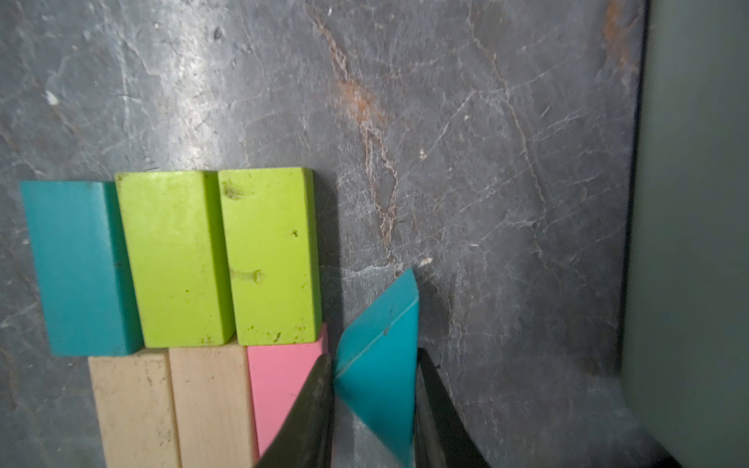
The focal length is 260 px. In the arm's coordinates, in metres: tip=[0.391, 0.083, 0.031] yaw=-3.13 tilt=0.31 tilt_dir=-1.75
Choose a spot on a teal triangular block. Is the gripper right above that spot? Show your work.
Teal triangular block: at (380, 365)
Going straight down, the gripper lands at: (370, 376)
Offset right in the picture ≈ 0.002 m
Offset up in the picture ≈ 0.014 m
Picture right, in the arm's axes = (cos(yaw), sin(yaw)) = (cos(-3.13), sin(-3.13)) = (-1.000, -0.012)
Picture up, in the arm's axes = (-sin(yaw), cos(yaw)) = (0.012, -1.000)
Move = offset right * picture right + offset up * picture up = 0.002 * (-1.000, -0.012) + 0.014 * (0.012, -1.000) = (-0.002, -0.014) m
Target = tip + move = (0.391, 0.083) + (-0.002, -0.014) = (0.389, 0.069) m
Length of the move = sqrt((-0.002)^2 + (-0.014)^2) = 0.014 m
Lined up (within 0.02 m)? 0.014 < 0.02, so yes
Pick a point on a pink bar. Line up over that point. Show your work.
Pink bar: at (279, 385)
Going straight down, the gripper lands at: (370, 376)
Offset right in the picture ≈ -0.034 m
Offset up in the picture ≈ -0.008 m
Picture right, in the arm's axes = (cos(yaw), sin(yaw)) = (cos(-3.13), sin(-3.13)) = (-1.000, -0.012)
Picture up, in the arm's axes = (-sin(yaw), cos(yaw)) = (0.012, -1.000)
Move = offset right * picture right + offset up * picture up = -0.034 * (-1.000, -0.012) + (-0.008) * (0.012, -1.000) = (0.034, 0.008) m
Target = tip + move = (0.391, 0.083) + (0.034, 0.008) = (0.425, 0.091) m
Length of the move = sqrt(0.034^2 + 0.008^2) = 0.035 m
Lined up before moving (within 0.02 m)? 0.035 >= 0.02, so no
